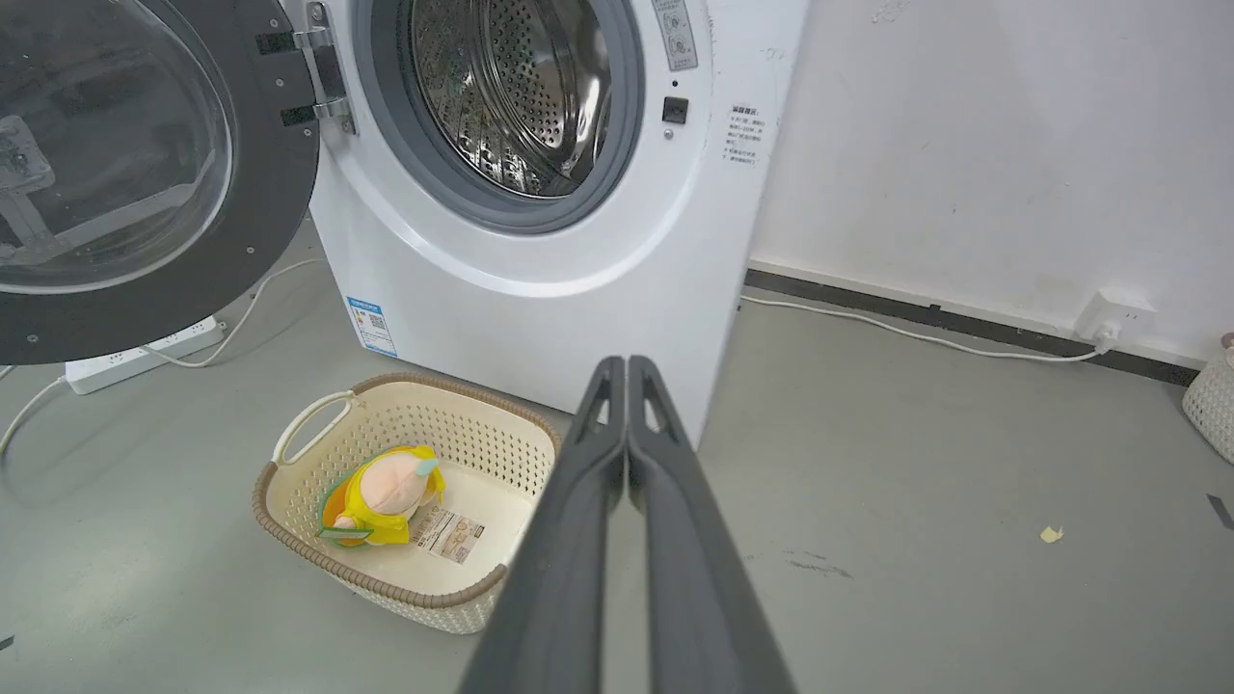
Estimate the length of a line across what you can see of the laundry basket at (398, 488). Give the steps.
Physical size ≈ 26.1 cm
Edge pixels: (355, 591), (444, 381)
Size in the image = sqrt((444 - 355)^2 + (591 - 381)^2) = 228 px
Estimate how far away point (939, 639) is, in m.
0.541
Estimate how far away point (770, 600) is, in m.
0.572
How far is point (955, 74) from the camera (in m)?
0.756
